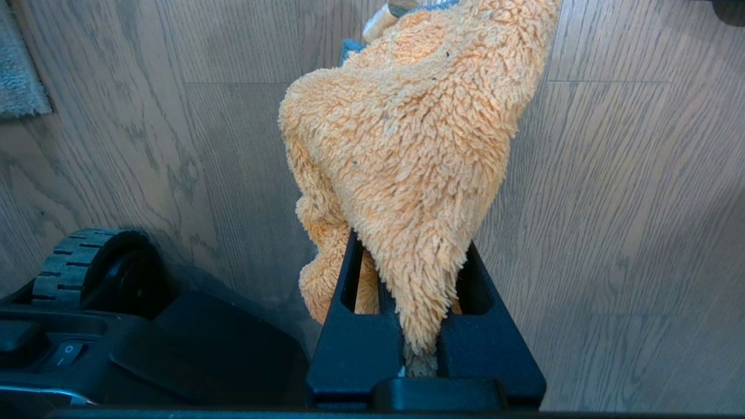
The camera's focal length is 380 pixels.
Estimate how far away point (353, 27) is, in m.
0.372
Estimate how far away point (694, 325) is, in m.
0.526
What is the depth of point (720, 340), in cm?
53.6
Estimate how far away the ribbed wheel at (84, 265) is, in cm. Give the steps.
True size ~ 6.2 cm
Endpoints: (62, 240), (100, 282)
Apparent size = sqrt((100 - 62)**2 + (282 - 240)**2) = 57 px
Depth = focal length * true size / apparent size = 380 * 6.2 / 57 = 41.3 cm
